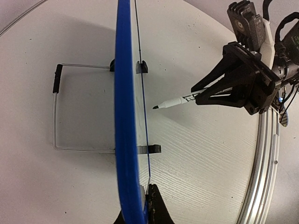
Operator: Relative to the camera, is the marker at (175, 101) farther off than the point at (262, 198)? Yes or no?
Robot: no
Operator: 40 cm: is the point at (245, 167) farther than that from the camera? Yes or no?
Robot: no
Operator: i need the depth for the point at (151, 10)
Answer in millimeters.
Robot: approximately 408 mm
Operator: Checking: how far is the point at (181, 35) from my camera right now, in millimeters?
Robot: approximately 395 mm
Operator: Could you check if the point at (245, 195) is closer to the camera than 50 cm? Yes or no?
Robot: yes
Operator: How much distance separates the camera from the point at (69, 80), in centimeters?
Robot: approximately 26.9 cm
